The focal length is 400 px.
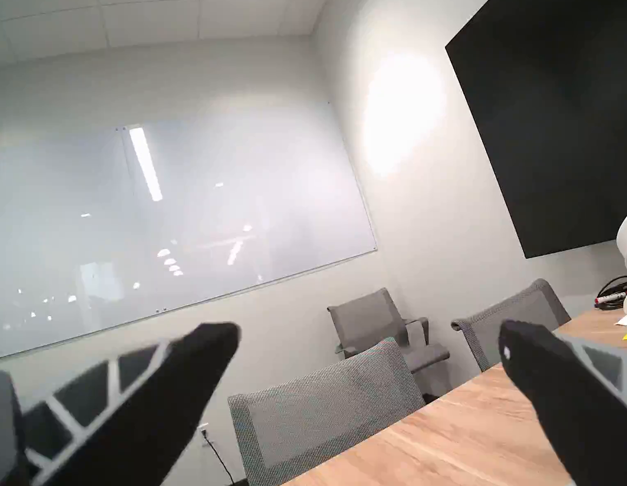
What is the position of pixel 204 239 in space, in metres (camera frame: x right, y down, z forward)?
(-0.691, -0.020, 2.576)

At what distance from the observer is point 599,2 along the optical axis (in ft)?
2.98

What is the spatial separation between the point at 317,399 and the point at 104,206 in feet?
6.74

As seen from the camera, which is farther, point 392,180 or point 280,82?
point 280,82

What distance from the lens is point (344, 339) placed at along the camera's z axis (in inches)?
97.60

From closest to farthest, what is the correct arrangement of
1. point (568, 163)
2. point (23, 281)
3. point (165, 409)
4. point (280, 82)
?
point (165, 409) → point (568, 163) → point (23, 281) → point (280, 82)

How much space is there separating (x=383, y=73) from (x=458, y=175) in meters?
0.82

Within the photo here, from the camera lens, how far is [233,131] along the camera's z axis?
2766 mm

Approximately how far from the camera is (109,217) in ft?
8.07

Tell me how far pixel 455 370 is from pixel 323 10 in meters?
2.63

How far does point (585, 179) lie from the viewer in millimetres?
1128

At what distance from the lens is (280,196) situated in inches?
108.73

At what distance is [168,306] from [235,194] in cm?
80.8

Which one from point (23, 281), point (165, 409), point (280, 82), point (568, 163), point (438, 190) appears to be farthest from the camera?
point (280, 82)

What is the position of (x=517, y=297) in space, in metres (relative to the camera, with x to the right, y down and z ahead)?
(0.669, 0.188, 1.248)

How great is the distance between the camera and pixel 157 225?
2527 mm

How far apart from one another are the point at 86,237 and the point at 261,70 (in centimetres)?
163.8

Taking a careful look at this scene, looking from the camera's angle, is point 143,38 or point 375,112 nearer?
point 375,112

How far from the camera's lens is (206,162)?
2.67 m

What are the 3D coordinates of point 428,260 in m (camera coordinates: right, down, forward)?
(0.675, 0.109, 2.322)

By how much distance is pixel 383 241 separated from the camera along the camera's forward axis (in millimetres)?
2765

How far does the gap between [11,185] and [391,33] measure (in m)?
2.42

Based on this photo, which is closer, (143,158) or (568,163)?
(568,163)
